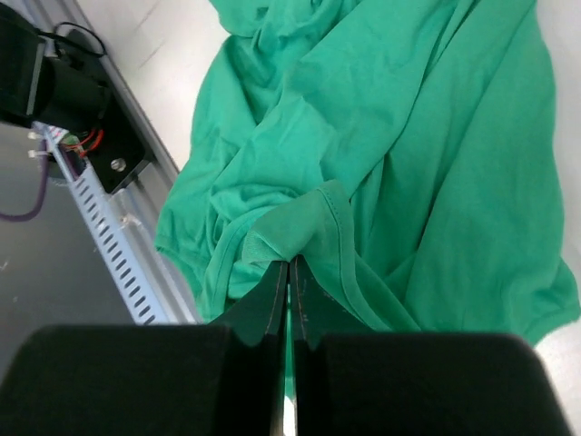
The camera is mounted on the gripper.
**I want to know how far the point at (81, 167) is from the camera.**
404 mm

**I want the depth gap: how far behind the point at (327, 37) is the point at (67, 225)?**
144 mm

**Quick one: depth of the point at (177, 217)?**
323 mm

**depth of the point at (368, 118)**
248 mm

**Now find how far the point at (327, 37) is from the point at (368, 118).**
71 mm

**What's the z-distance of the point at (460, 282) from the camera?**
230 mm

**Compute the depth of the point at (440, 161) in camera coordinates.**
229 mm

